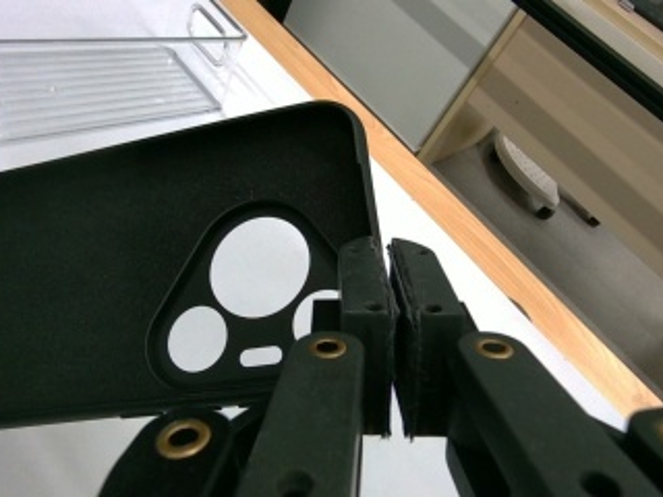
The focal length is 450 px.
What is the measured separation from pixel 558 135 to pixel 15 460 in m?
1.44

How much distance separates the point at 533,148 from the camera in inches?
54.00

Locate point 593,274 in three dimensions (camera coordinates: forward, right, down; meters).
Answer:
(1.741, 1.035, 0.102)

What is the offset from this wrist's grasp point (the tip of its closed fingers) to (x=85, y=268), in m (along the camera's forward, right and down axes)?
(0.008, -0.076, -0.001)

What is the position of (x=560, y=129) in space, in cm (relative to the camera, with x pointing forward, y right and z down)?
(129.8, 67.3, -35.0)

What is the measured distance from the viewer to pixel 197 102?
1.315 feet

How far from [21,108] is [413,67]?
54.06 inches

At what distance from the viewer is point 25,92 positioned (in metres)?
0.33

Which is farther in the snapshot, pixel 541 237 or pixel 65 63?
pixel 541 237

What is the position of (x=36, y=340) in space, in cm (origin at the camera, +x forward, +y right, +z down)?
(11.6, -7.5, 2.3)

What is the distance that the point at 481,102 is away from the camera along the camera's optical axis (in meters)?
1.43

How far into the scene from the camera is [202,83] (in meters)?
0.42

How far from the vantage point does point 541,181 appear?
1.79 meters

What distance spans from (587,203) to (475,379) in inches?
58.15

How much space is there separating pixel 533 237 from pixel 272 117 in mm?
1804

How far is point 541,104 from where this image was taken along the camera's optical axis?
1.31 m

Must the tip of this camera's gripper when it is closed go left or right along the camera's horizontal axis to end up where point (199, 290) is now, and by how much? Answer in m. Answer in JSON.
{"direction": "left", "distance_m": 0.044}

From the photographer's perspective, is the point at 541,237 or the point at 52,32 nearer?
the point at 52,32

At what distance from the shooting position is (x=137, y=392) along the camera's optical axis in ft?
0.34

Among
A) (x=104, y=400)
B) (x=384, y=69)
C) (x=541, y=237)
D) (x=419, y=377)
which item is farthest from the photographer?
(x=541, y=237)

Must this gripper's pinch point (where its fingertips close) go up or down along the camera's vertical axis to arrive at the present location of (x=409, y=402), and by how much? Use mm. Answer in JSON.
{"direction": "down", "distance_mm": 20}

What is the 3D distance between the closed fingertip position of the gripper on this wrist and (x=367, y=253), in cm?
2.6

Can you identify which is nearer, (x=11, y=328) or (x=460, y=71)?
(x=11, y=328)

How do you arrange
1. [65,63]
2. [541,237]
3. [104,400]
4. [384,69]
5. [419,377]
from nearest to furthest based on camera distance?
[419,377] < [104,400] < [65,63] < [384,69] < [541,237]

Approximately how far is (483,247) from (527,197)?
5.194 ft

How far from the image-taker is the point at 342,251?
0.09 m

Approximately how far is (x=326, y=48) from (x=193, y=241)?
1775 millimetres
